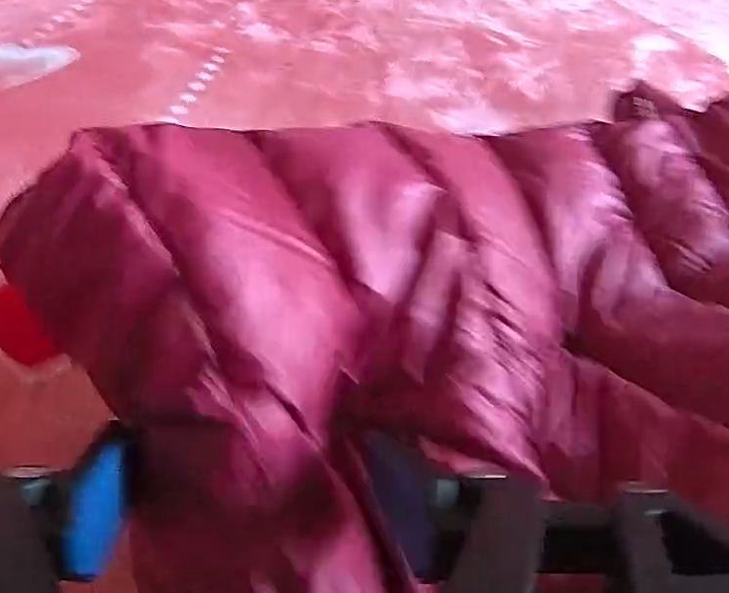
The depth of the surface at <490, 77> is fifty-five centimetres.
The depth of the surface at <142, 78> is forty-eight centimetres.
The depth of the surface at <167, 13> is fifty-nine centimetres.
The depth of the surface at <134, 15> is fifty-seven centimetres.
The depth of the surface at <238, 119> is forty-five centimetres.
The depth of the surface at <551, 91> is fifty-four centimetres.
